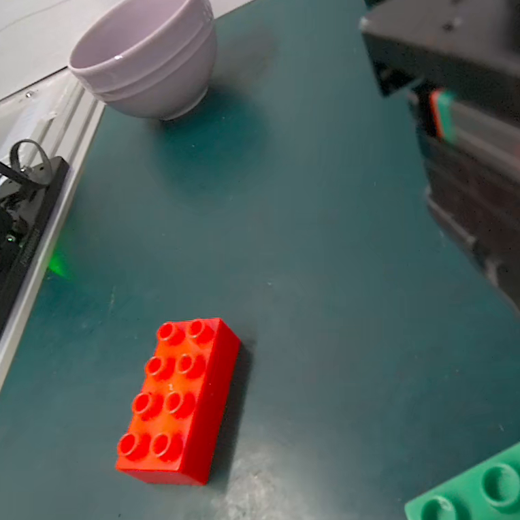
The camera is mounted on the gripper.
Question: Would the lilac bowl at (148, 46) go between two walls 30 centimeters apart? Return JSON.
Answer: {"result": true}

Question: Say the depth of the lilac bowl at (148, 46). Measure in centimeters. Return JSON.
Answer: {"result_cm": 31.7}

